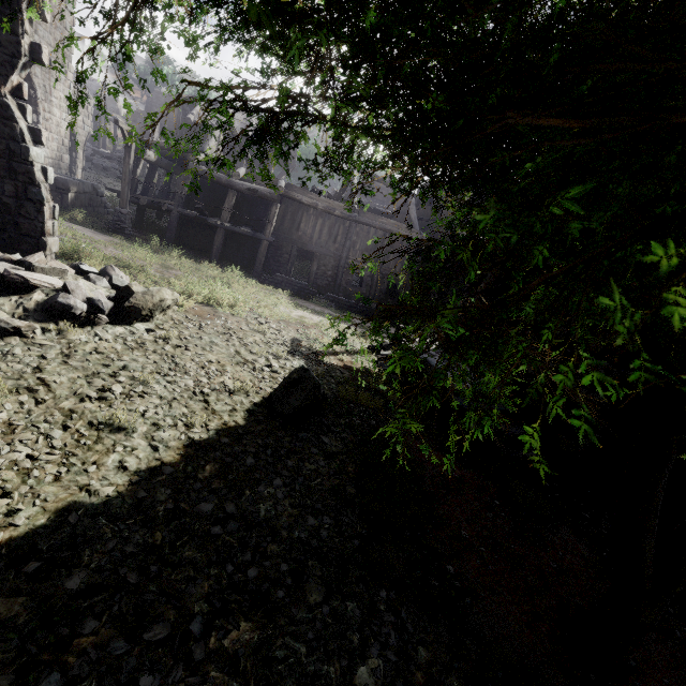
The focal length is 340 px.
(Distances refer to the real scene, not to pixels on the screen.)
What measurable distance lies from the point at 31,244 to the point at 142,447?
732 centimetres

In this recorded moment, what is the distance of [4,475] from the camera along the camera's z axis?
12.5ft

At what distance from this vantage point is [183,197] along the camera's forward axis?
17.5 metres

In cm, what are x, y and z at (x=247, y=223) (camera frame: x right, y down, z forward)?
(-569, -709, 2036)

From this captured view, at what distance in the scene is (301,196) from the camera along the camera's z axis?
20531 mm

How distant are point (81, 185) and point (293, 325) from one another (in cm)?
1370

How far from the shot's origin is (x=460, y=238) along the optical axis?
384 cm

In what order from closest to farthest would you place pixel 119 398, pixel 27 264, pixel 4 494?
pixel 4 494, pixel 119 398, pixel 27 264

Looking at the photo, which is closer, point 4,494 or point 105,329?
point 4,494

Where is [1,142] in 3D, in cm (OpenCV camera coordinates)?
(-774, -456, 778)

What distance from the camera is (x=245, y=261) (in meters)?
21.0

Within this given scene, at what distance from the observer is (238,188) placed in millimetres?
17766

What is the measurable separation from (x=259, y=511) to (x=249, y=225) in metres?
18.6

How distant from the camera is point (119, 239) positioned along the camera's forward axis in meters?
14.5

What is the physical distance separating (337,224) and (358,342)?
10527 mm

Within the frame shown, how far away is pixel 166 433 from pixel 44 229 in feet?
23.3

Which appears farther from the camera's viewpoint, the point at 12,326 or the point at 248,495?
the point at 12,326

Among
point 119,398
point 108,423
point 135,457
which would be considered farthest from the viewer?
point 119,398

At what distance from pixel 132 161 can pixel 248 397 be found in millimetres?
14945

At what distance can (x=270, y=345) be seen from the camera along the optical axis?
994cm

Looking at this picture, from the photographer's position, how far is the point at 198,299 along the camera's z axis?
11.2 m

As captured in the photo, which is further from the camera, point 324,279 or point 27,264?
point 324,279

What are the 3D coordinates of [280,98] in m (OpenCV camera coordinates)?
(-0.23, -0.90, 1.26)
